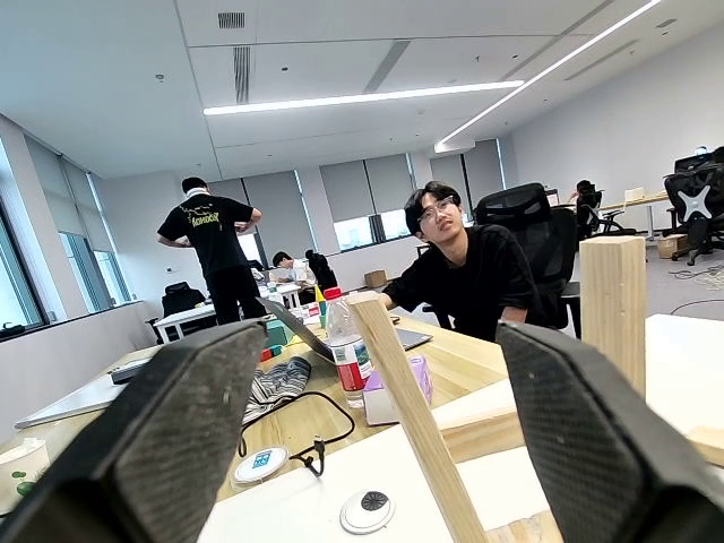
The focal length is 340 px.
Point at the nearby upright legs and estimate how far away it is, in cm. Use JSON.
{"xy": [413, 434], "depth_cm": 18.6}
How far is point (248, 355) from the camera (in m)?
0.09
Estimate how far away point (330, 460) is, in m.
0.42
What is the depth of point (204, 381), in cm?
6.8
